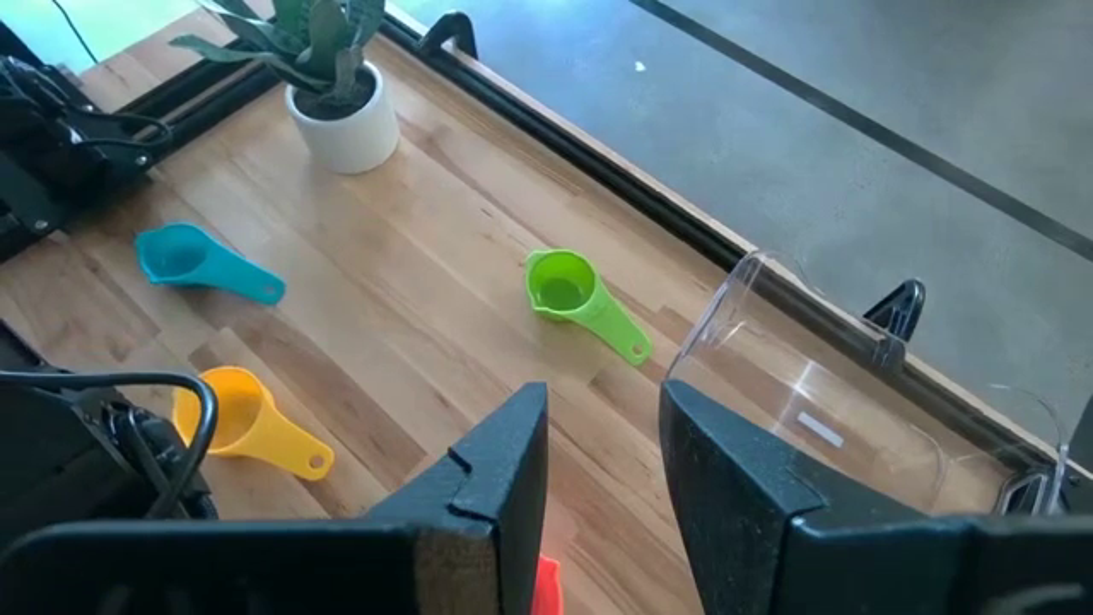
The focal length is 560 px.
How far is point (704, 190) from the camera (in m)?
1.64
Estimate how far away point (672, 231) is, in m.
0.57
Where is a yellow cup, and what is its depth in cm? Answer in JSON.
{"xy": [257, 434], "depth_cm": 43.7}
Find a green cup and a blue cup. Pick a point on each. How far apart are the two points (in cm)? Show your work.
Green cup: at (567, 291), depth ≈ 53.7 cm
Blue cup: at (188, 258), depth ≈ 52.9 cm
Offset across the image ≈ 36.6 cm
Depth offset = 53.7 - 52.9 = 0.8 cm
Distance = sqrt(offset across the image^2 + depth offset^2) = sqrt(36.6^2 + 0.8^2) = 36.6 cm
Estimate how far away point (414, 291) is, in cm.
54.1
